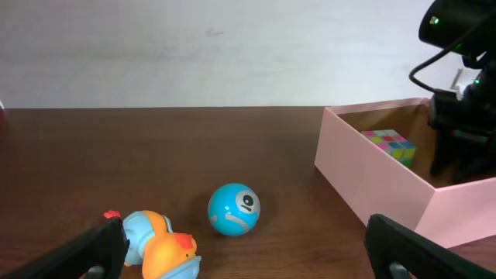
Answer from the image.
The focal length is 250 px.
Prompt: Choose right or left: which side of the blue ball is the multicoloured cube at (390, 142) on in the image?
A. left B. right
Response: B

Prompt: in the photo, does the multicoloured cube at (390, 142) have to go down or up to get to the blue ball?
A. up B. down
Response: B

